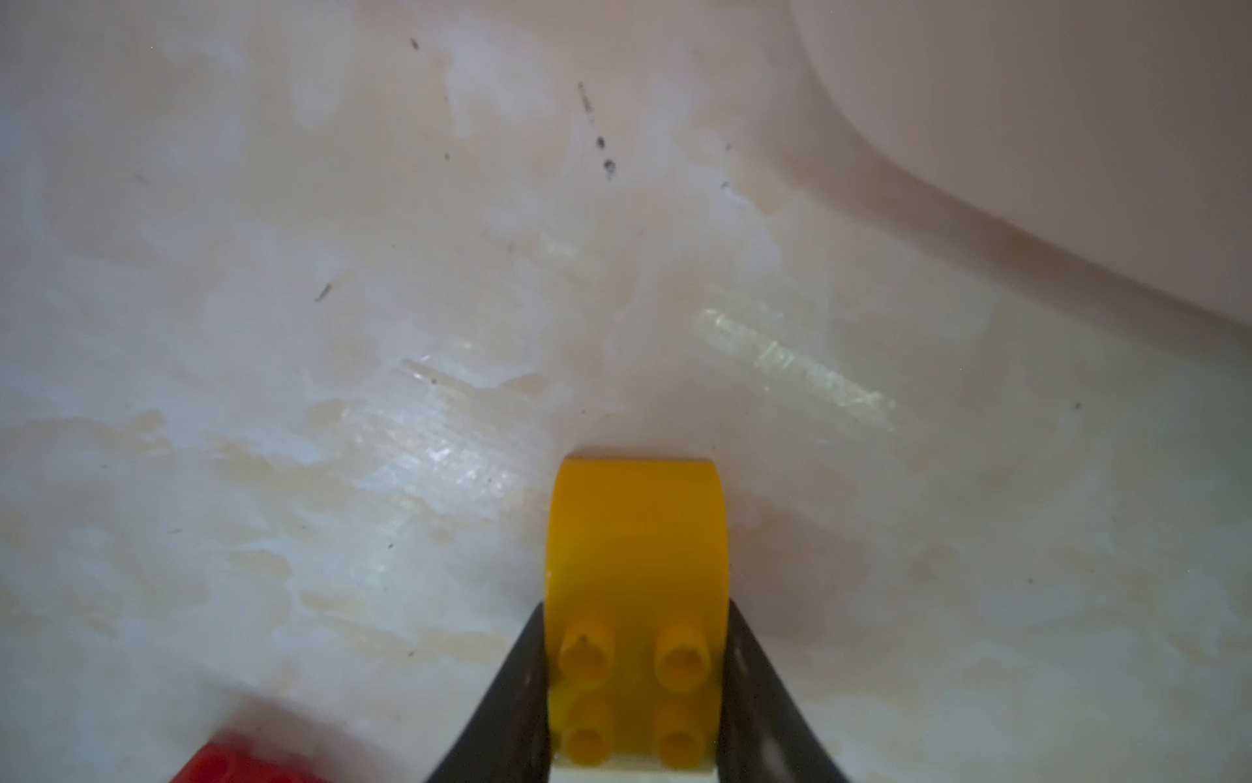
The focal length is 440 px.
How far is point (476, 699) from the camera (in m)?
0.105
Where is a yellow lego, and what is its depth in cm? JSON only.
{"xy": [636, 585], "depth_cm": 7.4}
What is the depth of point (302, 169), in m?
0.079
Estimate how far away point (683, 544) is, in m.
0.075
